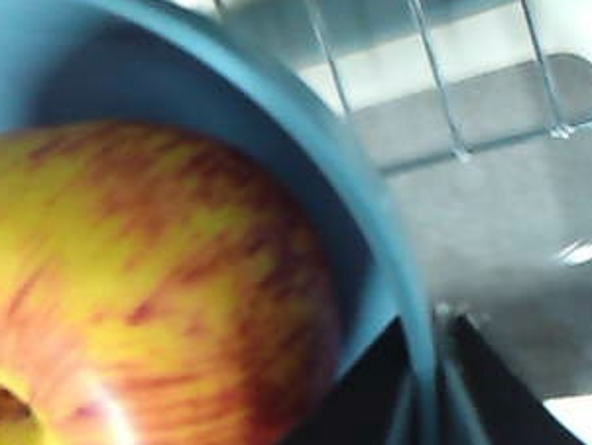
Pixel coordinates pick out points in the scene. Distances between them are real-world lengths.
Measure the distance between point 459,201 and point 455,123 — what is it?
2.6cm

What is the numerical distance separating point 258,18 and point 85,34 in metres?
0.113

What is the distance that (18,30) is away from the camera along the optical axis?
14.3 centimetres

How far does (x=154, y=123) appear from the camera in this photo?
141 mm

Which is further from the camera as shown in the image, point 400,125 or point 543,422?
point 400,125

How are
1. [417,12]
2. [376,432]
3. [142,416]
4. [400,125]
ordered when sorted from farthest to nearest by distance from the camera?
[400,125] > [417,12] > [142,416] > [376,432]

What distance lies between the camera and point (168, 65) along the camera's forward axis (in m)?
0.142

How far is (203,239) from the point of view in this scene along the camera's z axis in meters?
0.126

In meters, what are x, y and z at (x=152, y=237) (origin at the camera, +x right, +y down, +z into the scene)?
(-0.019, 0.002, 0.123)

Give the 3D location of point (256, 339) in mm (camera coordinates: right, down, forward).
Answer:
(-5, 16, 125)

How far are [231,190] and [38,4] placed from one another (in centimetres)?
4.1

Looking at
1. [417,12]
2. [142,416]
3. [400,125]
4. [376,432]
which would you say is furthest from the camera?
[400,125]

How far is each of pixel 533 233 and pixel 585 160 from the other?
0.028 metres

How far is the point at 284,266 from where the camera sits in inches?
5.18

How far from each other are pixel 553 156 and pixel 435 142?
0.114 feet

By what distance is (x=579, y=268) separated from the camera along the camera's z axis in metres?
0.242

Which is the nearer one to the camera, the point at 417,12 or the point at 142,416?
the point at 142,416

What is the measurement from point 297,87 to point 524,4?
111 mm

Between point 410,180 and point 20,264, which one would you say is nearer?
point 20,264

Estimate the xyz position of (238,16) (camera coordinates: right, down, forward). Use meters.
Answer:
(-0.016, -0.058, 0.251)

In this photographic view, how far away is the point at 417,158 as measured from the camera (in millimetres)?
255

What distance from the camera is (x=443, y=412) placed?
0.111m

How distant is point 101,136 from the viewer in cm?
13.5
